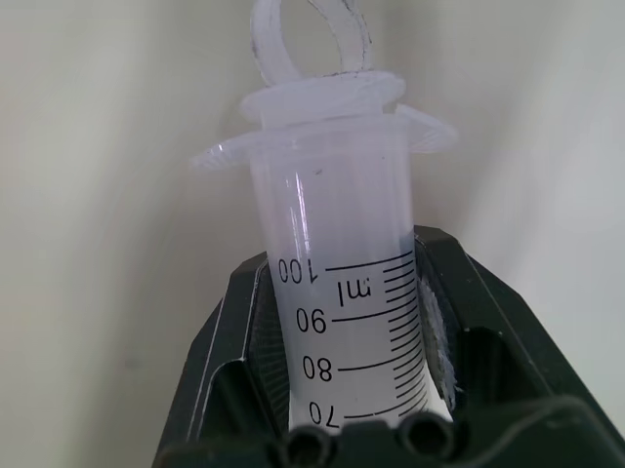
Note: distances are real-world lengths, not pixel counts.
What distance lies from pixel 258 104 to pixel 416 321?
55mm

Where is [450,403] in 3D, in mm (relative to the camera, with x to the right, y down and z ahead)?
(25, 30, 67)

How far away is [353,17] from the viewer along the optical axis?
0.260ft

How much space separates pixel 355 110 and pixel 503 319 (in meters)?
0.046

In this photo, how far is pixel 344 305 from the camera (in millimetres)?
76

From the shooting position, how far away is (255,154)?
7.6 cm

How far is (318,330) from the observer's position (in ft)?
0.257

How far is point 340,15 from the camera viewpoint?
0.079 m

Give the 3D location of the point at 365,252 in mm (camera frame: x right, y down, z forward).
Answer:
(11, 3, 75)

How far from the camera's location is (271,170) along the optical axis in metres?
0.076

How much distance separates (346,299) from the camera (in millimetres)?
76

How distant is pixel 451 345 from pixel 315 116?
48 millimetres

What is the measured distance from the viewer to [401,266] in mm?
79

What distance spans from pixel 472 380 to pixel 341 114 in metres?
0.053

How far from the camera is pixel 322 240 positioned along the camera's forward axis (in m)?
0.075

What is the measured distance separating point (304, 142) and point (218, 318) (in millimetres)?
36

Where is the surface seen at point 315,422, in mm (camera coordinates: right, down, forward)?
(2, 40, 82)

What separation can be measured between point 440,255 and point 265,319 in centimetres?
3.6
